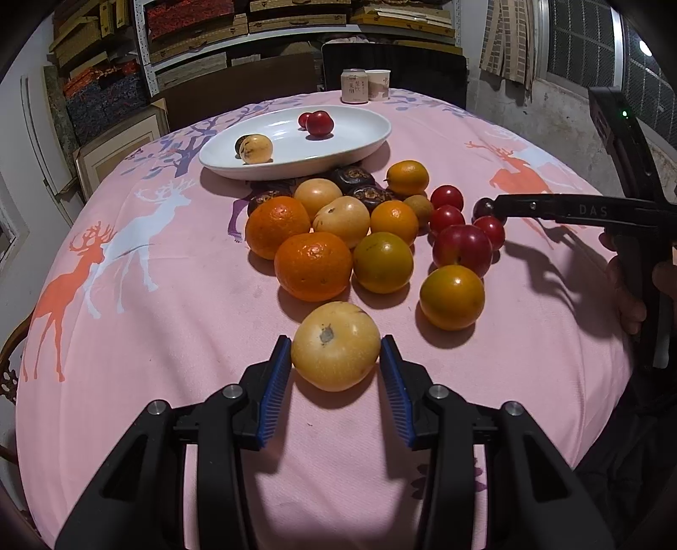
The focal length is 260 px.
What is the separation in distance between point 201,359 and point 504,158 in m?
0.454

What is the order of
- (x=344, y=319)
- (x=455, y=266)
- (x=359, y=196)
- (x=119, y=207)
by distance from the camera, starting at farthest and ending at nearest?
(x=119, y=207)
(x=359, y=196)
(x=455, y=266)
(x=344, y=319)

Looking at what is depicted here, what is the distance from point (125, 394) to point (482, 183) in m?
0.384

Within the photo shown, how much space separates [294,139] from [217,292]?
0.913 feet

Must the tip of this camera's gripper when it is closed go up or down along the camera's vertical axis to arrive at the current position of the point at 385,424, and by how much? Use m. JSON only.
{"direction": "down", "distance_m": 0.035}

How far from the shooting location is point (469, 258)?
0.145 metres

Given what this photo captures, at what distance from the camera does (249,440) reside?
59mm

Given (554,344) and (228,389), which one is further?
(554,344)

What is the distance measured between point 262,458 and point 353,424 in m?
0.047

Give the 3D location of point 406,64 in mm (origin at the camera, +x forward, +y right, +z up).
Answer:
(1094, 418, 1249)

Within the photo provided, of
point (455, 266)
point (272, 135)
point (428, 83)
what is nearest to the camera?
point (455, 266)

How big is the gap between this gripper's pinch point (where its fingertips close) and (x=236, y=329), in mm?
62

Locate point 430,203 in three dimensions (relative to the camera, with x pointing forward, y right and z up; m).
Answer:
(0.195, 0.077, 0.061)

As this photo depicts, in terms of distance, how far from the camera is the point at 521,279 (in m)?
0.162

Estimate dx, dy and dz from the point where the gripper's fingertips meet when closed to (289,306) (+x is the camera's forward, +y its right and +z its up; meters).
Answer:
(0.030, -0.028, 0.017)

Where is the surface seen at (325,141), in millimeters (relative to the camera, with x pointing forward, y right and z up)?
(327, -13, 191)

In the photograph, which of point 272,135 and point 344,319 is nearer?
point 344,319

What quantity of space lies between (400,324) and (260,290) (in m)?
0.094

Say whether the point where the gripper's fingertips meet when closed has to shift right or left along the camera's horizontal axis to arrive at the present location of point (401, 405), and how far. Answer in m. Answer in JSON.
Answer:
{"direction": "right", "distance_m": 0.021}

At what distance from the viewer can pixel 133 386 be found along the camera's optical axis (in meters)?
0.119

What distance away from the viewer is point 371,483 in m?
0.088

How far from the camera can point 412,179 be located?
0.722 ft

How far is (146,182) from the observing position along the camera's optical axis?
322 millimetres

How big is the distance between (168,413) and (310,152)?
1.041 ft

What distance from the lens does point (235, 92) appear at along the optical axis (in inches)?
40.81

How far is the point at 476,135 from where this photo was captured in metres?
0.353

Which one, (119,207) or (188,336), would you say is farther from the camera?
(119,207)
